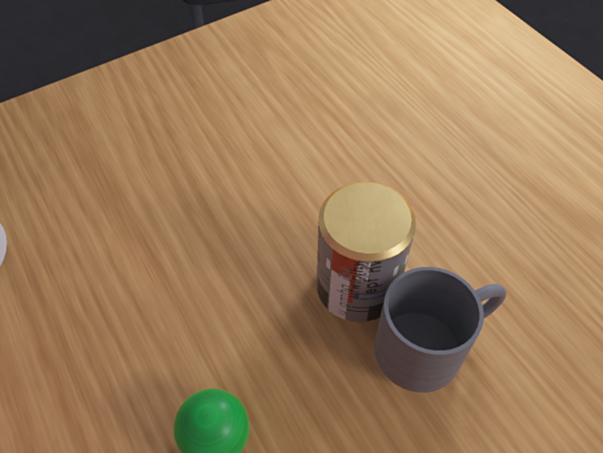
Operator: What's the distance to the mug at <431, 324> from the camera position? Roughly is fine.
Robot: 524 millimeters
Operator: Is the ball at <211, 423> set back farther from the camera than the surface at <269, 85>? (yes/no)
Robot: No
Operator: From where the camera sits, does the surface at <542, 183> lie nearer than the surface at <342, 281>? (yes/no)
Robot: No
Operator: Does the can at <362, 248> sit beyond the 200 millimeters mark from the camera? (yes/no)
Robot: Yes
